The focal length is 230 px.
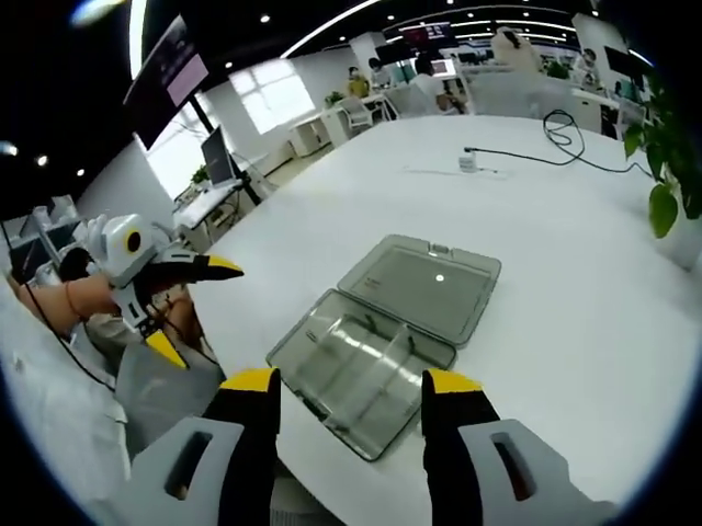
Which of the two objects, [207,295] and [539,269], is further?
[207,295]

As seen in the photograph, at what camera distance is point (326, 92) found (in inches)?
181.96

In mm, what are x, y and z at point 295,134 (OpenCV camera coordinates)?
(-1176, -2790, 4167)

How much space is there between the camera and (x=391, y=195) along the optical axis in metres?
0.470

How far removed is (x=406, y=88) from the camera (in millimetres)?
1480

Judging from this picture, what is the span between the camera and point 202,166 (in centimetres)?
254.3

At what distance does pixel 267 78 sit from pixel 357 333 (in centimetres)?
592.3

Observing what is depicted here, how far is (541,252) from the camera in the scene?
9.26 inches

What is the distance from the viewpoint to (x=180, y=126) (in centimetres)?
305.5

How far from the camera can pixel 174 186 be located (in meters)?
3.434

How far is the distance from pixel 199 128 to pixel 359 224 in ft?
16.541

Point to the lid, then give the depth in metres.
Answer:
[422, 283], 0.255 metres

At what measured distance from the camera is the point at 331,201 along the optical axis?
0.557 metres

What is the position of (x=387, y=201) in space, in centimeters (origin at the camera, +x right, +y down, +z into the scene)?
(7.3, -13.7, 45.9)

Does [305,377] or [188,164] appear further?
[188,164]

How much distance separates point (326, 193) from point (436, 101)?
1.732m

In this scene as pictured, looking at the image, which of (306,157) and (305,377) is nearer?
(305,377)

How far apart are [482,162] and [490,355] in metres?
0.451
